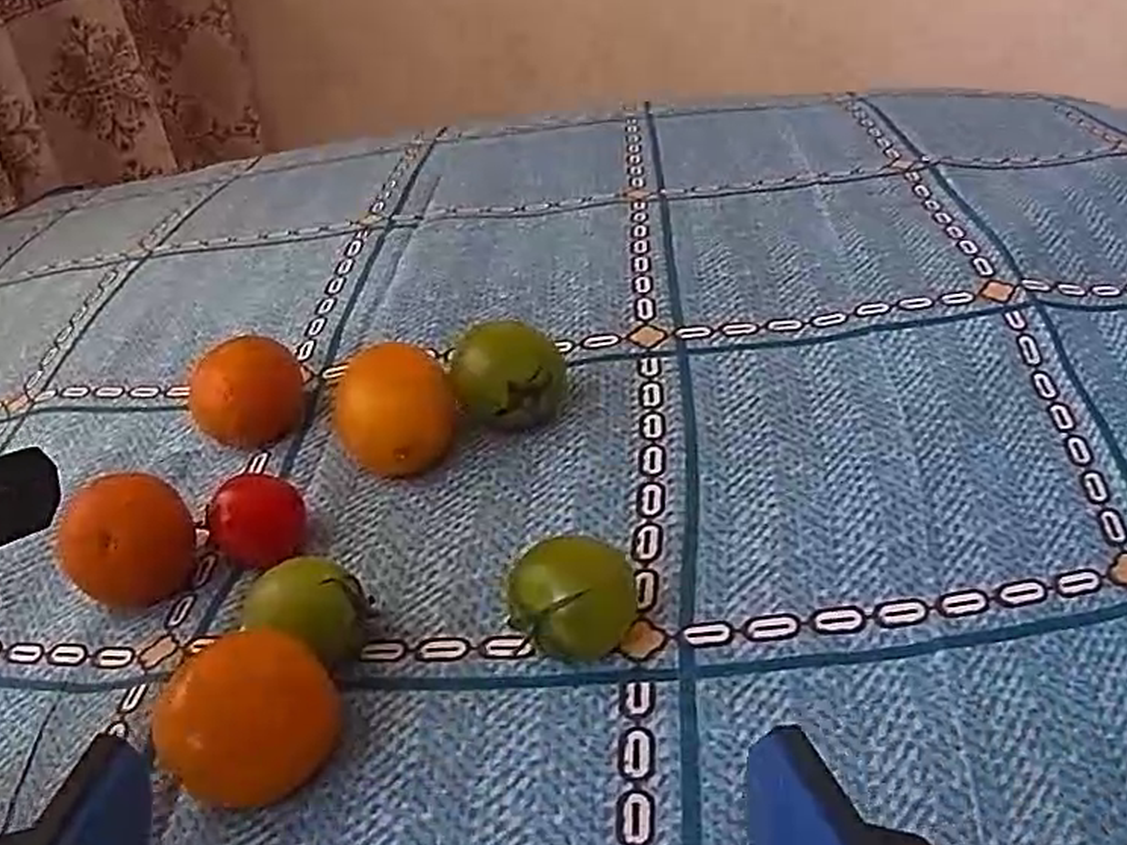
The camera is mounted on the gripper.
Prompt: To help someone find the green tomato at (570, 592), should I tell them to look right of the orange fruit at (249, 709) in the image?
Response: Yes.

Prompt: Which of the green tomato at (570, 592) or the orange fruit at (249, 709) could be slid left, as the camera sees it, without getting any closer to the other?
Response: The orange fruit.

